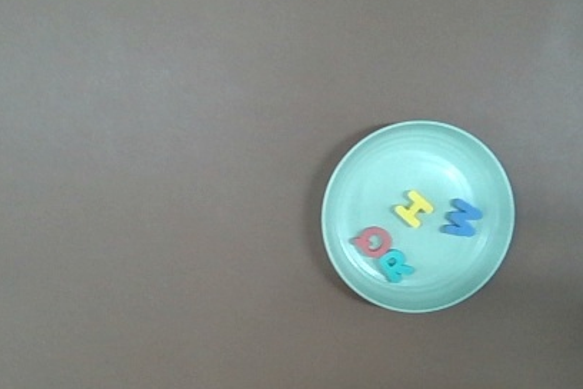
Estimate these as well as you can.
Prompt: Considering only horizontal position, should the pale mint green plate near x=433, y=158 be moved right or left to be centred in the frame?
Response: left

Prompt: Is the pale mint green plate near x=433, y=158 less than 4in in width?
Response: No.

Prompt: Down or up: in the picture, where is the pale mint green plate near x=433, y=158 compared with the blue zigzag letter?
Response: up

